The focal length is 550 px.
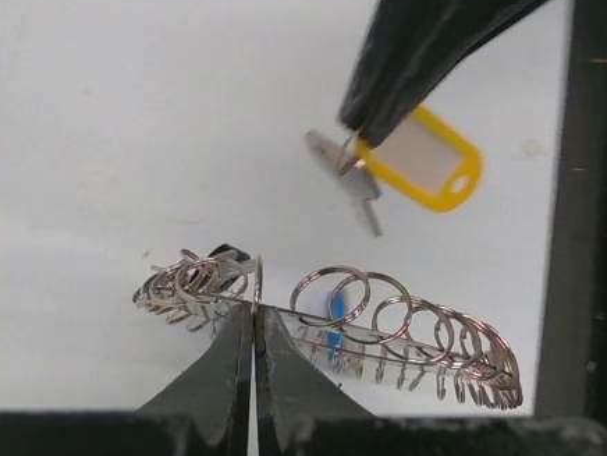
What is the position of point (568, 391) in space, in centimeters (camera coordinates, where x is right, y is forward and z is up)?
(15.2, 32.0, -9.4)

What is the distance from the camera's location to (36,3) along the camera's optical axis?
1.367 ft

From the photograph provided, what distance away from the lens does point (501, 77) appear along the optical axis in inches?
14.78

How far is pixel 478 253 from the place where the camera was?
34.2cm

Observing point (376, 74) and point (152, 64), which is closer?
point (376, 74)

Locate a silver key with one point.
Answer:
(345, 173)

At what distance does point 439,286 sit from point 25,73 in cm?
33.5

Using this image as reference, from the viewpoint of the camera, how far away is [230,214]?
1.171 ft

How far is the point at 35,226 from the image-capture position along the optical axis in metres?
0.362

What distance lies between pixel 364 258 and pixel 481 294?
7.3cm

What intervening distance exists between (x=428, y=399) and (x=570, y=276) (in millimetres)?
114

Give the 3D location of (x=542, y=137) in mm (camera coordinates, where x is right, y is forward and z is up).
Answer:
(152, 361, 57)

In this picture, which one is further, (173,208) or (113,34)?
(113,34)

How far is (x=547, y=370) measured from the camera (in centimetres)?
32.2

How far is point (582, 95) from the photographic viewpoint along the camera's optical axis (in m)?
0.375

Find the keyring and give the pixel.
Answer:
[408, 329]

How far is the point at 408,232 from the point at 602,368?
13.4 cm

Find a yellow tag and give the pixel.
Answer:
(422, 168)

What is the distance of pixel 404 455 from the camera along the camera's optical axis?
3.3 cm

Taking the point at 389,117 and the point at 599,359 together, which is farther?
the point at 599,359
